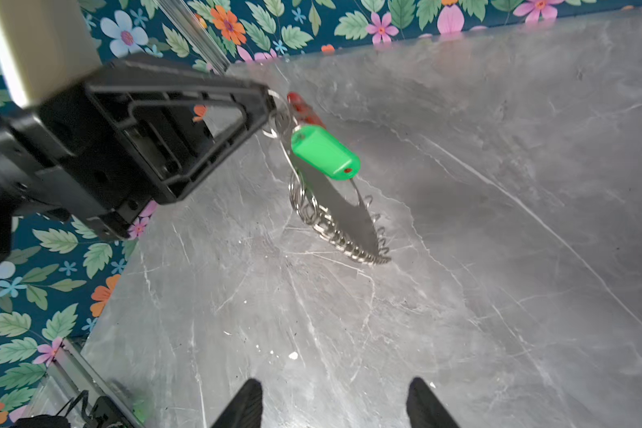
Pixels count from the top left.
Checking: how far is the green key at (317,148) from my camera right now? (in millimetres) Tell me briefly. Depth: 146 mm.
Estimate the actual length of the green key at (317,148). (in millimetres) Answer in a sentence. That's around 40 mm.
